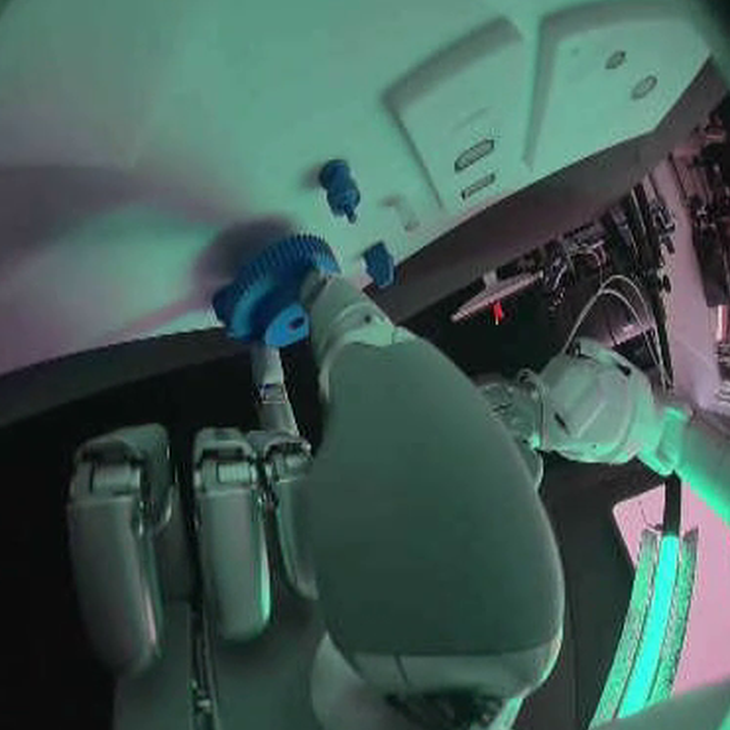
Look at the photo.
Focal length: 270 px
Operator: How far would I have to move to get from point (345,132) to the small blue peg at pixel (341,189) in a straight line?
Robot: About 1.9 cm.
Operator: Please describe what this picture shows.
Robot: The picture shows a robotic hand, lit in green and pink tones, gripping a blue toothed part beside a pale surface that has smaller blue pieces on it, with cables and equipment in the background.
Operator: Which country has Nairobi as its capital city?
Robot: Kenya
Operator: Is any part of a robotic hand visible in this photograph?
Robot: Yes, a robotic hand is visible.
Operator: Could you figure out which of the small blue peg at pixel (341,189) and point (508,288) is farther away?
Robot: Point (508,288).
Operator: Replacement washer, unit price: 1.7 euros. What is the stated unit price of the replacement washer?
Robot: 1.7 euros
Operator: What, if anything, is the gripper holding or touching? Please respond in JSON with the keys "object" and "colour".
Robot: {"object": "toothed gear-like part", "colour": "blue"}
